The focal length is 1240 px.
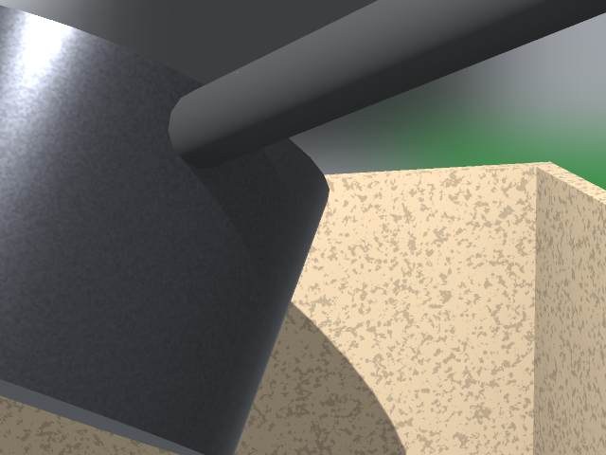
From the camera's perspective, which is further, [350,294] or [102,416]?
[350,294]

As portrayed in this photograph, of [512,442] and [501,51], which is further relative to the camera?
[512,442]

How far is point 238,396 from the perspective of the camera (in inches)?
14.72

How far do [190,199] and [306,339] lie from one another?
0.19 m

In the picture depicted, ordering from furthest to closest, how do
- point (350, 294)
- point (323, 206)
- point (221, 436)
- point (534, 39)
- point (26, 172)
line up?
point (350, 294)
point (323, 206)
point (221, 436)
point (26, 172)
point (534, 39)

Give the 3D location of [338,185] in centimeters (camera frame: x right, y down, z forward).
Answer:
(1.5, -1.7, 51.2)

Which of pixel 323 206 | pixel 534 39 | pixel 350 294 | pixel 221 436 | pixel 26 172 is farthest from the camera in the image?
pixel 350 294

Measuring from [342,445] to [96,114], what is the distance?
251mm

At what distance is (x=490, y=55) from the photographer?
10.36 inches

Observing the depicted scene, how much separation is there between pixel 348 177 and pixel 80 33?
196 millimetres

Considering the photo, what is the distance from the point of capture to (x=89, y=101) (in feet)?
1.09

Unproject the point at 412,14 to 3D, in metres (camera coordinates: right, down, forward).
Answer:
(0.023, -0.046, 0.265)

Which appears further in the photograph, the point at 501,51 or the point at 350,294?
the point at 350,294

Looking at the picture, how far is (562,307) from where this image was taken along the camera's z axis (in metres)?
0.50

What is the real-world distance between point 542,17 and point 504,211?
28.5 cm

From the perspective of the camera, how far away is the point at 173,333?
1.125 ft

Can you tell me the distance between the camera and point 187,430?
0.35 m

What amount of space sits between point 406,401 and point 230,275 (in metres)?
0.20

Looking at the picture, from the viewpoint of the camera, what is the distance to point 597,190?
0.47m

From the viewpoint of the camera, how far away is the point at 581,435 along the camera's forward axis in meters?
0.49

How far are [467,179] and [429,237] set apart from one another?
29 millimetres

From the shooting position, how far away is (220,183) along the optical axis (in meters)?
0.35

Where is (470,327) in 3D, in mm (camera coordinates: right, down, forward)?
(72, 43, 534)
